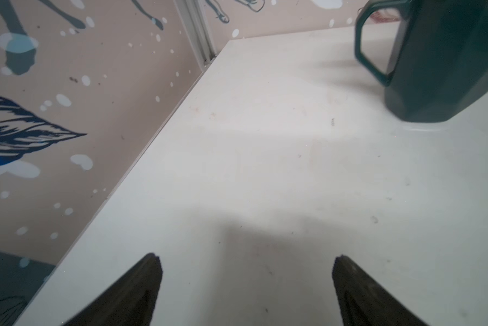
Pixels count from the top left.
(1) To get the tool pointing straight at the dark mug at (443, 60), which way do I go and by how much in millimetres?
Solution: Right by 148 millimetres / up by 87 millimetres
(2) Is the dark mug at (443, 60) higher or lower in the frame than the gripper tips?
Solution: Higher
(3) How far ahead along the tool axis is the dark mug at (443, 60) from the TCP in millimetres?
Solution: 93 millimetres
